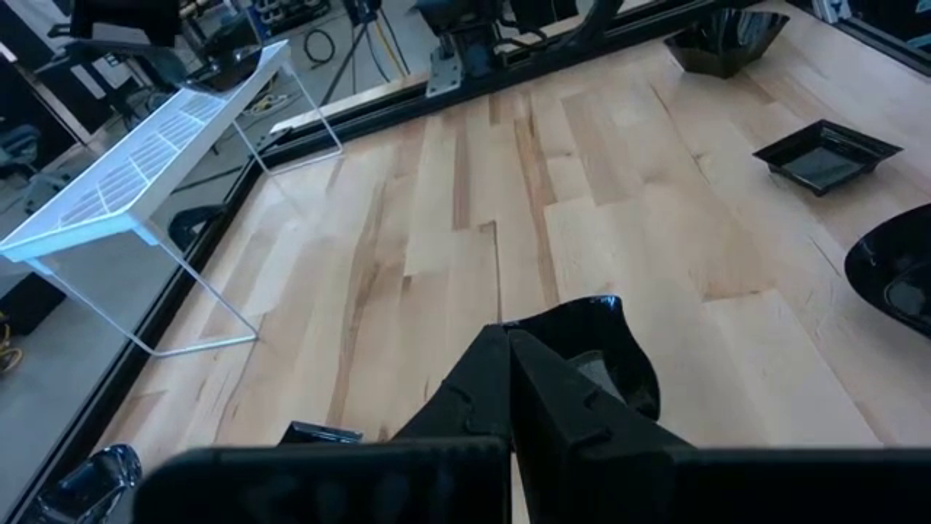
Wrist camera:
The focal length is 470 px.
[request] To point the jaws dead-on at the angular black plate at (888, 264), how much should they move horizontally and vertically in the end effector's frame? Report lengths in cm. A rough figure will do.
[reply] 22 cm right, 3 cm down.
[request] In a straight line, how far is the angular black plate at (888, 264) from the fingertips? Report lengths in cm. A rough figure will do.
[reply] Approximately 26 cm.
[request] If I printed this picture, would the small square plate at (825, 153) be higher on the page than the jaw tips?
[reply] Yes.
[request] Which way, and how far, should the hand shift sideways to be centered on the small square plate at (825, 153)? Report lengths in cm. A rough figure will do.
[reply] 26 cm right.
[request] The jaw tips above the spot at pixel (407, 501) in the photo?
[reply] Yes.
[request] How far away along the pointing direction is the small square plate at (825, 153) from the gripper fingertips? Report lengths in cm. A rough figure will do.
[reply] Approximately 26 cm.
